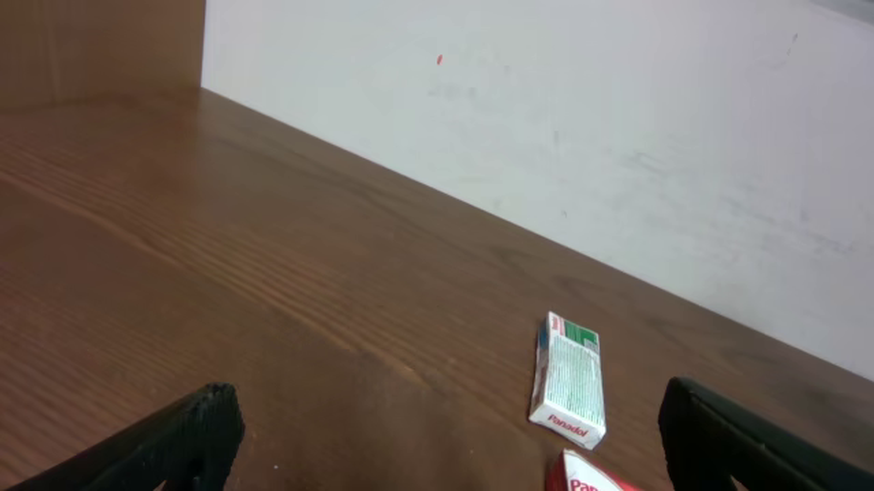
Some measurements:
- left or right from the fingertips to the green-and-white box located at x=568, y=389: Right.
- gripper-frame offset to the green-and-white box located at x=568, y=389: Right by 0.096 m / down by 0.167 m / forward by 0.178 m.
